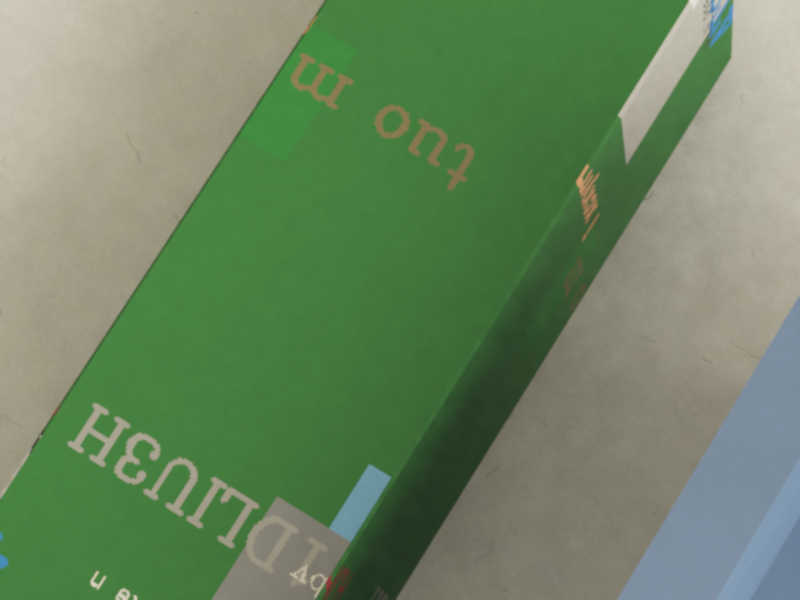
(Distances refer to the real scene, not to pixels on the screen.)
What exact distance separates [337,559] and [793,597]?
11.1 cm

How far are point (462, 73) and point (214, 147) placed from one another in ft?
0.32

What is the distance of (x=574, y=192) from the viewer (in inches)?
16.49

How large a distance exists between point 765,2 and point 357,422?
15.6cm

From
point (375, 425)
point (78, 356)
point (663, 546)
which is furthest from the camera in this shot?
point (78, 356)

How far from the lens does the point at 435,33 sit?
0.43 m

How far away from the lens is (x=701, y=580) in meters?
0.35

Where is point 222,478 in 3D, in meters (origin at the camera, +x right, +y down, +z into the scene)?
(-0.034, 0.035, 0.413)

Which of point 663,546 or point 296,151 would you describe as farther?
point 296,151

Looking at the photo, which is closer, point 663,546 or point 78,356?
point 663,546

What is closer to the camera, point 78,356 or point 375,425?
point 375,425

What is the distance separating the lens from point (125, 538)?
41.3 cm

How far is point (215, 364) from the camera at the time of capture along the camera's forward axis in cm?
41.9

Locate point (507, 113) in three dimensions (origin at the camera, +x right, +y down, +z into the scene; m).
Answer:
(0.021, -0.037, 0.424)

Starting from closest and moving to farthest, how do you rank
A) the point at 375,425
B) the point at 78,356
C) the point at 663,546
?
1. the point at 663,546
2. the point at 375,425
3. the point at 78,356

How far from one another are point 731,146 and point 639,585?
16.8 cm

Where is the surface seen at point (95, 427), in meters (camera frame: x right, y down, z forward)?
(-0.060, 0.025, 0.419)

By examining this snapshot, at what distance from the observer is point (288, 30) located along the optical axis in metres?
0.51

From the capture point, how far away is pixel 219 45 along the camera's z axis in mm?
512

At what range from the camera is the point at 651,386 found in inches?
18.78

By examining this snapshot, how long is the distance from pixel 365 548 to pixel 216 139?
5.12 inches

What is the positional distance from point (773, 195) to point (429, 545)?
0.366 feet

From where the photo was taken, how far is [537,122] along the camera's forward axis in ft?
1.39
